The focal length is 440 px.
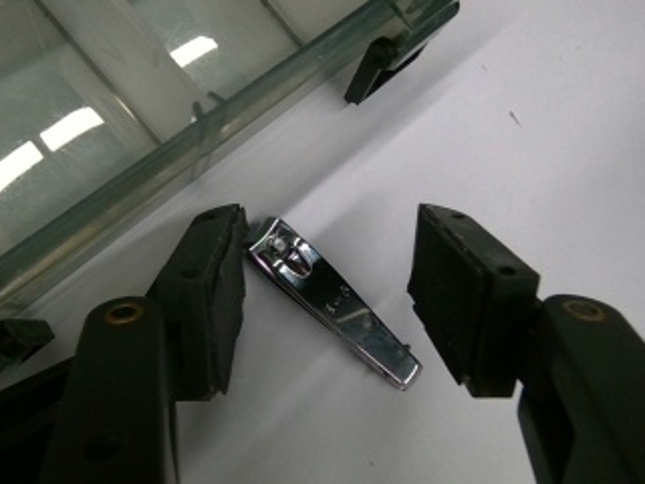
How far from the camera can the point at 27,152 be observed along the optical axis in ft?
0.32

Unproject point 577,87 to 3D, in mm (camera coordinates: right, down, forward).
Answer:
(89, -54, 156)

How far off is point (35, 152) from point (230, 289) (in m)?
0.06

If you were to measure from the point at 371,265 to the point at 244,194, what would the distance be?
1.54 inches

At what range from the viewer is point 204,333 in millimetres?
70

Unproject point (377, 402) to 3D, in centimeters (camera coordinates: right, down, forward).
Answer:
(1.4, 4.2, 11.5)

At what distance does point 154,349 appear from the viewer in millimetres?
60

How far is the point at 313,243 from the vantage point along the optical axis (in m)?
0.12

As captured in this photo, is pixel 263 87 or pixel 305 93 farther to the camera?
pixel 305 93

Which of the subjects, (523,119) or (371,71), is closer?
(371,71)

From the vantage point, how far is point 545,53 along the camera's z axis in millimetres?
153

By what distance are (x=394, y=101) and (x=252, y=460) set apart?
10.4 cm

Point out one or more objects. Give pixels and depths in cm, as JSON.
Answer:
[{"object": "shiny nail clipper", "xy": [333, 301], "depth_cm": 10.7}]

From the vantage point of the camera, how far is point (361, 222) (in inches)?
4.78

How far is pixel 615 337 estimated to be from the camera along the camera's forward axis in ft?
0.21

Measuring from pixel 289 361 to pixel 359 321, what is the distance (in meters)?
0.02

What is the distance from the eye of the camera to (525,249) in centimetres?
13.9

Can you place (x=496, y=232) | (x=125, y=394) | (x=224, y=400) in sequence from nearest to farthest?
(x=125, y=394)
(x=224, y=400)
(x=496, y=232)
